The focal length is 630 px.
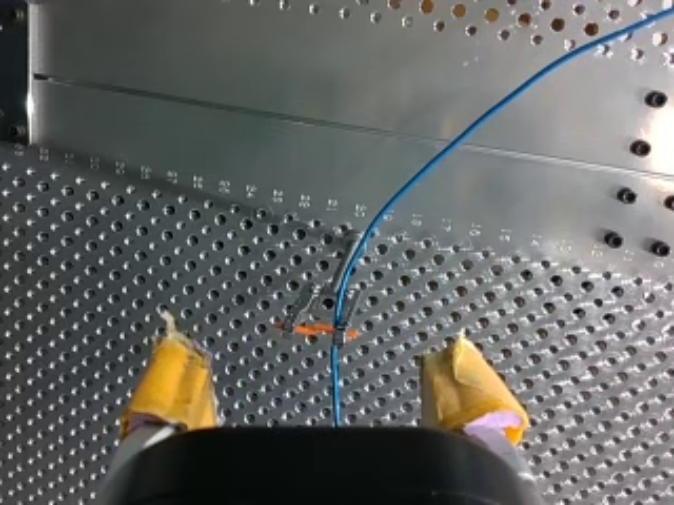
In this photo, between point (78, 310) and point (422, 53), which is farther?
point (78, 310)

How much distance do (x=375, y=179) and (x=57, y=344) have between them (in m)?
0.296

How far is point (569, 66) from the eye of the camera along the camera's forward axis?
403 mm

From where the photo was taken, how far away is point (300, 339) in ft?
1.575

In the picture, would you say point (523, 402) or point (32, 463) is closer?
point (523, 402)

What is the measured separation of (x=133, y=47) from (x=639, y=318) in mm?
392

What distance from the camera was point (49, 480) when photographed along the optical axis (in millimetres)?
552

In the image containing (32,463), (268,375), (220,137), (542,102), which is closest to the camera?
(542,102)

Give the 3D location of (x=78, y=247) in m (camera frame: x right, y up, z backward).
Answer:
(-0.200, 0.004, -0.484)

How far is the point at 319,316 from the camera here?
0.475m

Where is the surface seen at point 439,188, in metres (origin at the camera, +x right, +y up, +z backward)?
(0.069, 0.043, -0.434)

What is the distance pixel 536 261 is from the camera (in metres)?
0.439

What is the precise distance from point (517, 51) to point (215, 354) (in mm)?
305

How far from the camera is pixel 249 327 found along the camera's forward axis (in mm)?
482

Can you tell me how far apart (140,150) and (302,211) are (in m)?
0.126

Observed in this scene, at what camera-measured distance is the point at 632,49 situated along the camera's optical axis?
0.395 metres

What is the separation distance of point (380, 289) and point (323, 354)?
6.9cm

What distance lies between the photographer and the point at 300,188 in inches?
17.61

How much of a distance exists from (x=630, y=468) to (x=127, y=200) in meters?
0.421

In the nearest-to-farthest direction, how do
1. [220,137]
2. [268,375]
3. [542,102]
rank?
1. [542,102]
2. [220,137]
3. [268,375]

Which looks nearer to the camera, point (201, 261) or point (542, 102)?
point (542, 102)

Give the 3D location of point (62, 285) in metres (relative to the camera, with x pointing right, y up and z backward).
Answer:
(-0.218, -0.026, -0.495)

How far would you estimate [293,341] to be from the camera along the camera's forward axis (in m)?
0.481
